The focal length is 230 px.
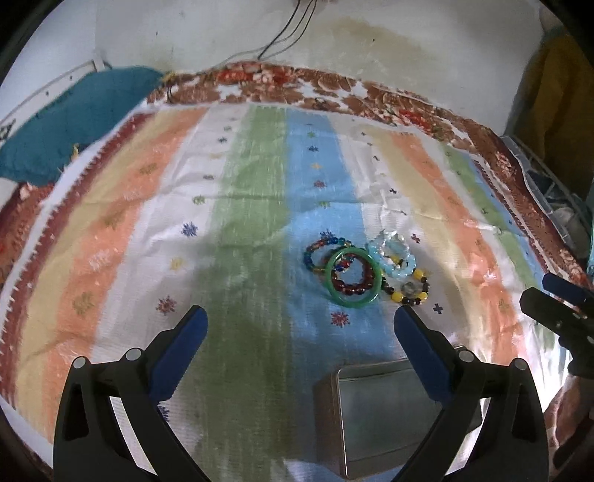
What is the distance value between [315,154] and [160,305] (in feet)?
1.257

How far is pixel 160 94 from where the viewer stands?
55.0 centimetres

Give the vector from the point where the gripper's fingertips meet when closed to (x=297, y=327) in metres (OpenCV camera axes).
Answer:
(-0.004, 0.052, 0.097)

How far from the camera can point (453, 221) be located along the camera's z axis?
0.385 metres

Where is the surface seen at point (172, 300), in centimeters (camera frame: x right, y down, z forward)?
(-14.0, 6.1, 21.4)

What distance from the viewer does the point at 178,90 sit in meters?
0.573

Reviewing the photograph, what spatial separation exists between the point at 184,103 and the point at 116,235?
1.751 feet

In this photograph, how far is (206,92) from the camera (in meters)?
0.584

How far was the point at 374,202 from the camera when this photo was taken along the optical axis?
367 millimetres

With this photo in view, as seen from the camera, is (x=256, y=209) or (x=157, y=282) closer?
(x=157, y=282)

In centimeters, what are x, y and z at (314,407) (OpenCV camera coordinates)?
(1.2, 15.3, 17.6)

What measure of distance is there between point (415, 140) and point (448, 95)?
51.7 centimetres

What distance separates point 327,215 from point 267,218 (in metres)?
0.088

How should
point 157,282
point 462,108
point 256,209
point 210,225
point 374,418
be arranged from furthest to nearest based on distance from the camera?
point 462,108 → point 256,209 → point 210,225 → point 157,282 → point 374,418

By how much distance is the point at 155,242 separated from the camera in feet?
0.840

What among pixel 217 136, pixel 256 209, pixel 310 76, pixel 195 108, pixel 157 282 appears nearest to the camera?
pixel 157 282

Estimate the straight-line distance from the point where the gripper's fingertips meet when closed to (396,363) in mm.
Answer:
116

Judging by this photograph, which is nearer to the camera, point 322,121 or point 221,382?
point 221,382

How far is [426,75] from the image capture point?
2.229 ft

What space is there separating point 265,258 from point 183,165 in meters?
0.249

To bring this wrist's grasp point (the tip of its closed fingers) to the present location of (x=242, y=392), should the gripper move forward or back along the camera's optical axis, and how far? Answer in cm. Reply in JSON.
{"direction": "forward", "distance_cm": 4.3}

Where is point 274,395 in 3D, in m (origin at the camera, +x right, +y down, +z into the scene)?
(-0.025, 0.139, 0.177)

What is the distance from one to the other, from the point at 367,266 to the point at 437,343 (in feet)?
0.728

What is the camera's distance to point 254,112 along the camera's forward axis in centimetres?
52.4

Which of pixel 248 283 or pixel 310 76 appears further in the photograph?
pixel 310 76

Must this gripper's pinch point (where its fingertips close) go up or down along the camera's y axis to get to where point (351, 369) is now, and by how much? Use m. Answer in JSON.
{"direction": "down", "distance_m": 0.064}

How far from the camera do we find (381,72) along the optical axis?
0.700m
